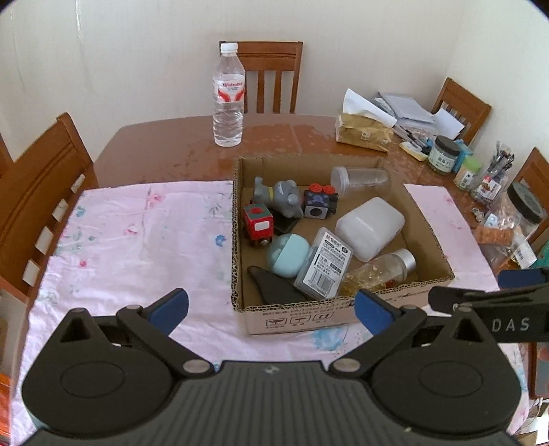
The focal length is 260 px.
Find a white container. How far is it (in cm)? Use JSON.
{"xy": [369, 228], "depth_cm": 30.2}
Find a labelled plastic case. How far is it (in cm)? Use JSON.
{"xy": [324, 264], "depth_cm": 29.4}
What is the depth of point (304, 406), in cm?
4.3
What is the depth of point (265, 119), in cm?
61.5
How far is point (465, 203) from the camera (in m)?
0.458
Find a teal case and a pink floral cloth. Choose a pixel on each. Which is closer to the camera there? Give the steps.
Teal case: at (287, 256), depth ≈ 29.8 cm
Pink floral cloth: at (137, 240), depth ≈ 34.1 cm
Comparison: 29.8 < 34.1
Closer: teal case
